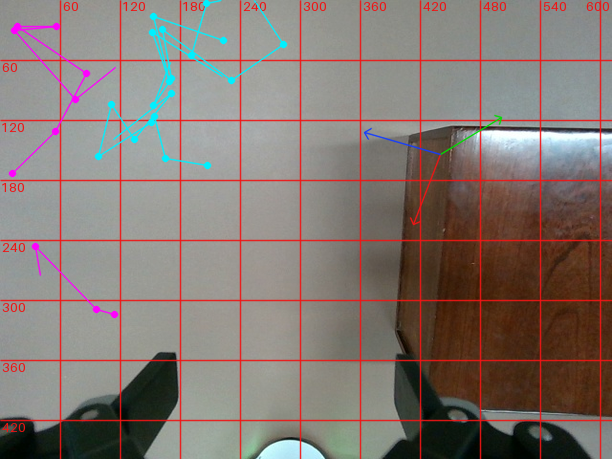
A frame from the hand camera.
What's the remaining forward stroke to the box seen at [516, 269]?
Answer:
The box seen at [516, 269] is 10.2 inches ahead.
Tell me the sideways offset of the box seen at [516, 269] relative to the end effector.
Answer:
My estimate is 9.8 inches right.
